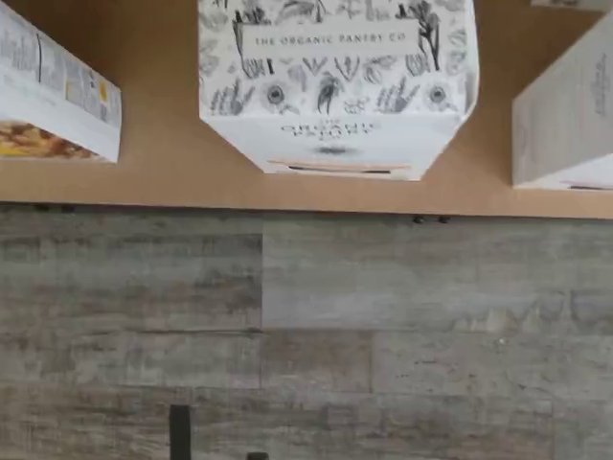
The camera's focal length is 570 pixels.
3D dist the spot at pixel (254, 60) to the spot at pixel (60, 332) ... 37 centimetres.
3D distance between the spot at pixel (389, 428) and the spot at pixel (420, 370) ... 6 centimetres.
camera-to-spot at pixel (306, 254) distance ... 51 centimetres.
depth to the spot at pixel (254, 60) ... 25 centimetres.
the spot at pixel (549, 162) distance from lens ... 34 centimetres.
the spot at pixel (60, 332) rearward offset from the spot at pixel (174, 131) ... 8 centimetres.
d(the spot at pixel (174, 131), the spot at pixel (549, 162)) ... 27 centimetres.
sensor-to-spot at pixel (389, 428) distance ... 49 centimetres.
